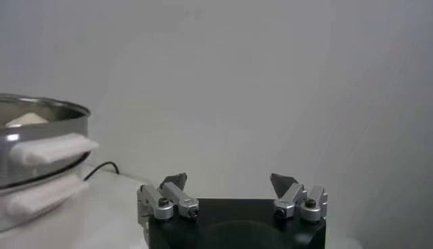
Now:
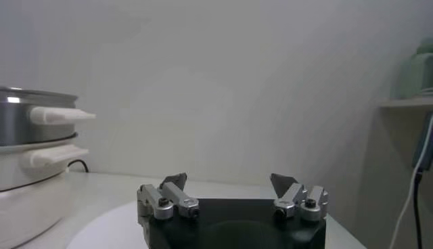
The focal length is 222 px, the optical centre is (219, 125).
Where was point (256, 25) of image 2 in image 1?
[320, 18]
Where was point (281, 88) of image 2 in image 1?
[346, 104]
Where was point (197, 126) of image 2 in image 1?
[232, 140]
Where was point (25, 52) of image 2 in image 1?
[68, 48]
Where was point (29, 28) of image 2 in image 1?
[71, 23]
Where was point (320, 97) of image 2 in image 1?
[403, 120]
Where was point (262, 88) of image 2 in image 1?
[319, 103]
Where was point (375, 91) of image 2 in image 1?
out of view
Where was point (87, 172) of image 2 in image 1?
[117, 173]
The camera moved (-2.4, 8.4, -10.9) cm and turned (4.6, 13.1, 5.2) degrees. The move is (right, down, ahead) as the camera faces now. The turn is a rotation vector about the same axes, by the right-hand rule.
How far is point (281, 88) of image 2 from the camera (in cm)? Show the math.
Match in image 1: (346, 104)
Lens distortion: small
With the camera's turn undone = (346, 104) rotated by (-4.6, -13.1, -5.2) degrees = (284, 115)
Shift in y = 115 − 88 = 27 px
Pixels from centre = 115 − 125 = -10 px
Depth = (focal length × move down − pixels from centre × move ahead) / shift = (222 × 8.4 − (-10) × (-10.9)) / 27 = (1864.8 − 109) / 27 = 1755.8 / 27 = 65.0 cm
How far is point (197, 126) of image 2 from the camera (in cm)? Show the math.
Match in image 1: (232, 140)
Lens distortion: small
With the camera's turn undone = (232, 140) rotated by (-4.6, -13.1, -5.2) degrees = (183, 159)
Shift in y = 159 − 126 = 33 px
Pixels from centre = 159 − 125 = 34 px
Depth = (focal length × move down − pixels from centre × move ahead) / shift = (222 × 8.4 − 34 × (-10.9)) / 33 = (1864.8 − (-370.6)) / 33 = 2235.4 / 33 = 67.7 cm
